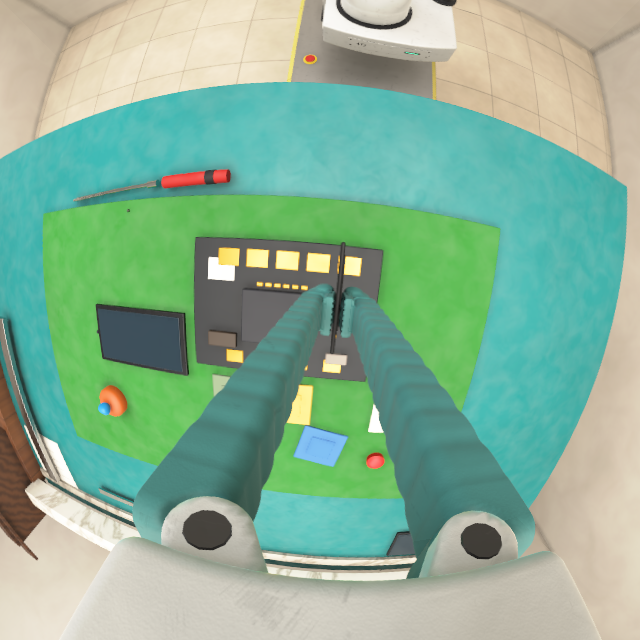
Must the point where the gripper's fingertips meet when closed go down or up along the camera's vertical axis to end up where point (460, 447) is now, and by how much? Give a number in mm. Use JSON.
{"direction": "down", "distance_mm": 50}

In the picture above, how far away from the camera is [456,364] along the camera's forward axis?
477mm

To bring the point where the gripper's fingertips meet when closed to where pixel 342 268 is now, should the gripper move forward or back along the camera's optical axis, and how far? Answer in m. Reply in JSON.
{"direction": "back", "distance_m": 0.038}

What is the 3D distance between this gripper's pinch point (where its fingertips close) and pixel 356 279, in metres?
0.149

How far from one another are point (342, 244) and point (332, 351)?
103mm

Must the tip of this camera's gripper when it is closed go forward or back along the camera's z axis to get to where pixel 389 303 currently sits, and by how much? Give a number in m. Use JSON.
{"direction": "forward", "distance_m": 0.151}

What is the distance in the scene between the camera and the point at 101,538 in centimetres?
55.1

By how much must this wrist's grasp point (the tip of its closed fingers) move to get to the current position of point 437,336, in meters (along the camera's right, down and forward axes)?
(0.181, 0.039, 0.162)

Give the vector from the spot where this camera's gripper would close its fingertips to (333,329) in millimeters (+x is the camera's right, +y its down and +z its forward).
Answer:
(-5, 20, -23)

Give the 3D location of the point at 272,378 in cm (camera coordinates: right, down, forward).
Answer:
(-1.9, 2.3, 11.1)

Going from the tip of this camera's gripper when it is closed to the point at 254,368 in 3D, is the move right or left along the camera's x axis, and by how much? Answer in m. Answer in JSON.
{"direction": "left", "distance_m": 0.045}

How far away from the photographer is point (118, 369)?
0.507 meters

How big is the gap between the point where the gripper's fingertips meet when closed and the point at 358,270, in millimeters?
149

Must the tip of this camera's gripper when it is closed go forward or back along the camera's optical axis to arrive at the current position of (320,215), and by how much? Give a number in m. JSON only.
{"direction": "forward", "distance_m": 0.119}

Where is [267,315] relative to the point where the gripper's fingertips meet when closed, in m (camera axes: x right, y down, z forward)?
(-0.099, 0.004, 0.140)

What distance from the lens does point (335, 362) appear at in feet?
1.526

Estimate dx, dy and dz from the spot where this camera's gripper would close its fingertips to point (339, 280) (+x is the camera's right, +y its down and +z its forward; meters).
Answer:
(0.000, -0.025, -0.036)

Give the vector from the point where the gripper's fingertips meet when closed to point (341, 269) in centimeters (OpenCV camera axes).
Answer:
(0.2, -3.5, -3.8)
